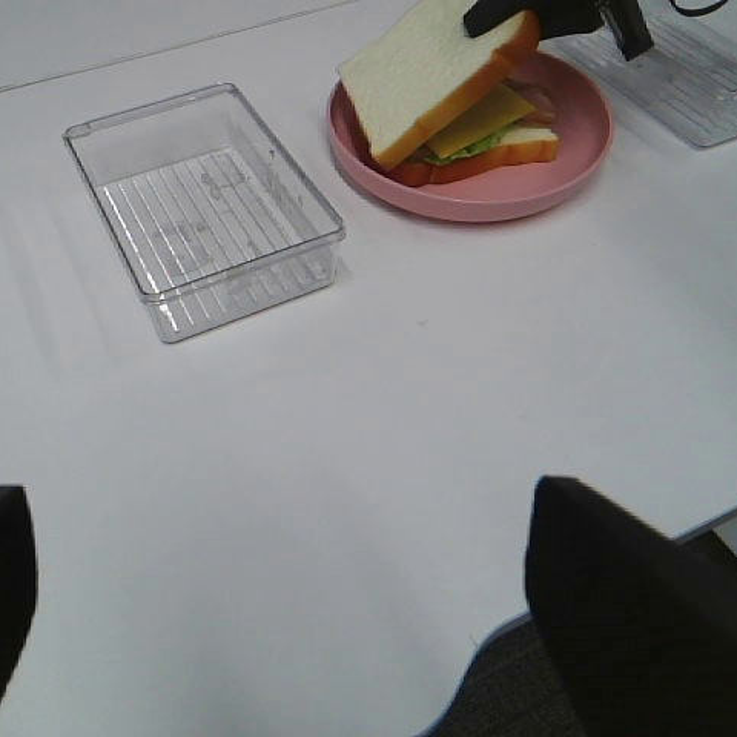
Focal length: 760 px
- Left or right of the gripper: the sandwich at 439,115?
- Right.
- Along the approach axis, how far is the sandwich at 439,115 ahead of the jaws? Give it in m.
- 0.422m.
